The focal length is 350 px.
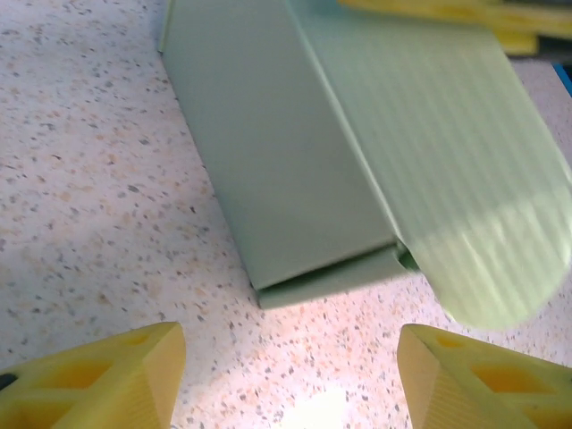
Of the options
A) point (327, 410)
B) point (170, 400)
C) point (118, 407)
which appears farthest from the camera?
point (327, 410)

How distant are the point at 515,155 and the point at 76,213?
0.16 meters

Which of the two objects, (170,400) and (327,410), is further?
(327,410)

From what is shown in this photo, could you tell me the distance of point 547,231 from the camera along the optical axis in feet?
0.27

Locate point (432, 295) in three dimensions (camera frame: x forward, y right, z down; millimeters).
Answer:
(234, 99, 55)

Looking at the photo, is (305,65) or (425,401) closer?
(425,401)

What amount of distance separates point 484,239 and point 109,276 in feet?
0.47

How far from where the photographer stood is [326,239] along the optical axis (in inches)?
4.62

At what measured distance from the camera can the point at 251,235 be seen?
0.536ft

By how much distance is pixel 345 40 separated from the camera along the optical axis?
96mm

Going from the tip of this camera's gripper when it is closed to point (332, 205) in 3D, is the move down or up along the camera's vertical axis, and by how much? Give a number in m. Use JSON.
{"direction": "up", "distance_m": 0.037}

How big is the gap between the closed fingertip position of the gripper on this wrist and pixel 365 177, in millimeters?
49

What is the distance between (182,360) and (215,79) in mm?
113

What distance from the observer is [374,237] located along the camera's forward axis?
0.322 feet

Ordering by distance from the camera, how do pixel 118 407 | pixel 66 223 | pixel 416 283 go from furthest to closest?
pixel 416 283
pixel 66 223
pixel 118 407

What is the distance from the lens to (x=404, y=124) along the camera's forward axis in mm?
90

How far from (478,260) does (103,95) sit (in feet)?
0.59

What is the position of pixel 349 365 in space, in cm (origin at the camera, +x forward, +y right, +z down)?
(18.8, 3.4, 8.3)

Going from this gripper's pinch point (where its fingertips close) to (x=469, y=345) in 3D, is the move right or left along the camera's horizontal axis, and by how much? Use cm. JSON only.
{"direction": "right", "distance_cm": 3.9}

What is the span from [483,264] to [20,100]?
0.19m

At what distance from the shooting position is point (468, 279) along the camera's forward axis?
9.0 cm

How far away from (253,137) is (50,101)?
103 millimetres

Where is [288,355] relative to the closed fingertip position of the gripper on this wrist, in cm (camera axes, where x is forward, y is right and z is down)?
(8.2, 0.0, 3.7)

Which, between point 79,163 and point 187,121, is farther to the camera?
point 187,121

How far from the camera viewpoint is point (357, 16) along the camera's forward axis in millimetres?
94

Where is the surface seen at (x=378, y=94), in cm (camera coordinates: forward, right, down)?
(9.3, 2.5, -3.2)

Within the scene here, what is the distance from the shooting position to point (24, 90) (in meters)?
0.16
